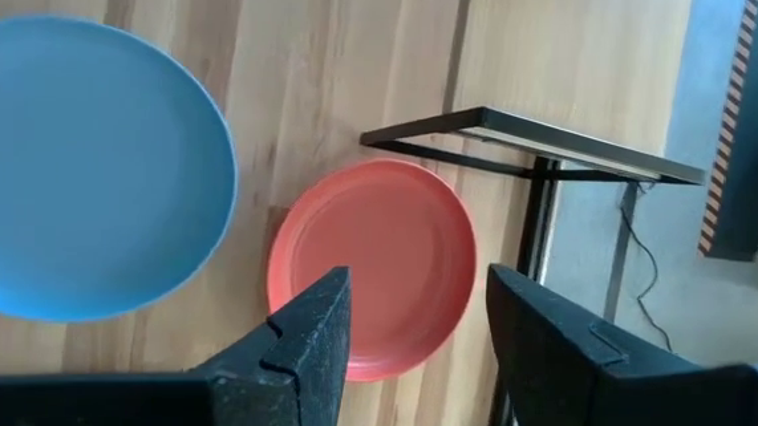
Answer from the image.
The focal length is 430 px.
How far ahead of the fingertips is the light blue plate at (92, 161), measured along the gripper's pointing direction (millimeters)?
204 mm.
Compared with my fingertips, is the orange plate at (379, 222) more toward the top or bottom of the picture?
Top.
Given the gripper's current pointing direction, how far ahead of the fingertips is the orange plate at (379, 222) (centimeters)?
27.2 cm.
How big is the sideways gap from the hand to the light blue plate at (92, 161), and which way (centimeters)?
Left 22.0 cm.
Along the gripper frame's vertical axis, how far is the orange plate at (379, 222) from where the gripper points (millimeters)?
Down 94 mm.
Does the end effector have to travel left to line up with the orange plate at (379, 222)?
Yes.
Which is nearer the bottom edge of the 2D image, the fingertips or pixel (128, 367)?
Pixel (128, 367).
